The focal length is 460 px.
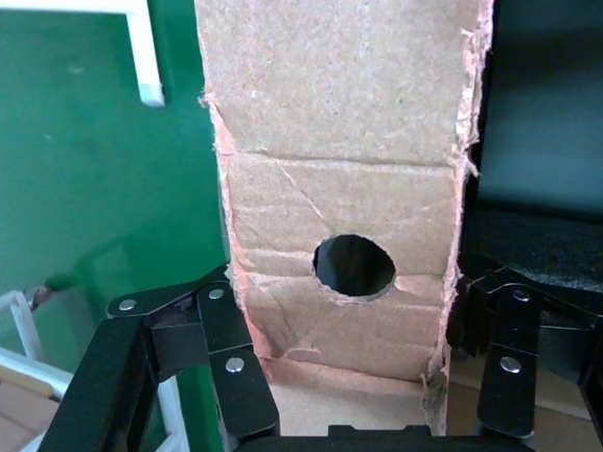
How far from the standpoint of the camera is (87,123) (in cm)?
162.8

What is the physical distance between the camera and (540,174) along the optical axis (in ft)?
1.17

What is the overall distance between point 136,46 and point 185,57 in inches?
6.06

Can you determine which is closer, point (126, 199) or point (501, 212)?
point (501, 212)

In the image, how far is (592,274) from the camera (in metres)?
0.27

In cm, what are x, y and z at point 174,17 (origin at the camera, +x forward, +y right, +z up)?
(127.3, -35.5, 58.5)

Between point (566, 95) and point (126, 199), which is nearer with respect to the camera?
point (566, 95)

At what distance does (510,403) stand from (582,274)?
9.04 inches

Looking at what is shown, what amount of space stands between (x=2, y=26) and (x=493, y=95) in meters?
1.82

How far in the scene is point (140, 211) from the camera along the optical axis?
172.9 centimetres

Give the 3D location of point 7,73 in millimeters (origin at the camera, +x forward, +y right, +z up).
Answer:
(1688, -1075, 560)

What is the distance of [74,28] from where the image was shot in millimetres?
1449

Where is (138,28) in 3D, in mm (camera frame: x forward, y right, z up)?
(1306, -465, 565)

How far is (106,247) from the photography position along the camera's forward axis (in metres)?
1.93

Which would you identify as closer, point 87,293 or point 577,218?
point 577,218

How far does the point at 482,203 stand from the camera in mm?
386

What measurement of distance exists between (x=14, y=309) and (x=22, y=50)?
1277mm

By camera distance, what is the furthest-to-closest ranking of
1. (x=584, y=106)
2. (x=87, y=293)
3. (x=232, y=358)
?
(x=87, y=293) > (x=584, y=106) > (x=232, y=358)

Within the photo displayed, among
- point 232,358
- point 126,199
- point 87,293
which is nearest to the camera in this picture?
point 232,358

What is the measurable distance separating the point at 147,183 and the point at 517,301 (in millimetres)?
1648

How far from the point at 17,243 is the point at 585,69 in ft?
8.04

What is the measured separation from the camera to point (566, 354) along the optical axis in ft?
0.38

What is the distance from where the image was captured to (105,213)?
1.83 metres
